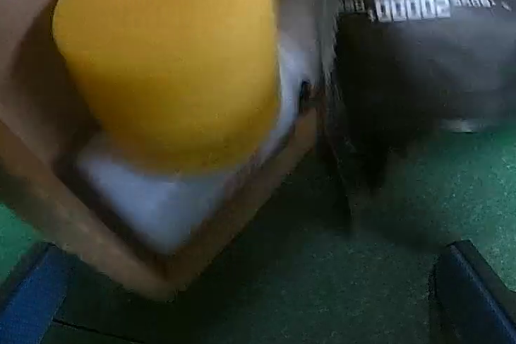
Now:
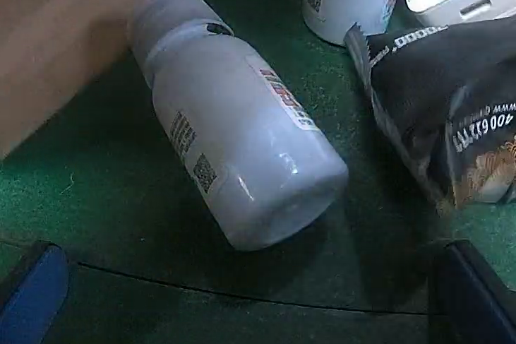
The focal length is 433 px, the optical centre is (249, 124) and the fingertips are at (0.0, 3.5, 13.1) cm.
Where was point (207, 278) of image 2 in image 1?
[197, 339]
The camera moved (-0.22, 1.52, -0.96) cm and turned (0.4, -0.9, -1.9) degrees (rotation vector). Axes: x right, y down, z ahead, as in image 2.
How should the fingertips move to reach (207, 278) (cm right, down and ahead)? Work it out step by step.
In image 1: (197, 339)
Lens distortion: too large to triangulate
Depth by eye: about 11.5 cm
Right of the camera: about -1.2 cm
Down from the camera: about 4.3 cm
From the fingertips = (right, down, depth) - fingertips = (-1.2, 4.3, 11.5) - (0.0, 3.5, 13.1) = (-1.2, 0.8, -1.6) cm
Would closing now pinch that exact spot? yes
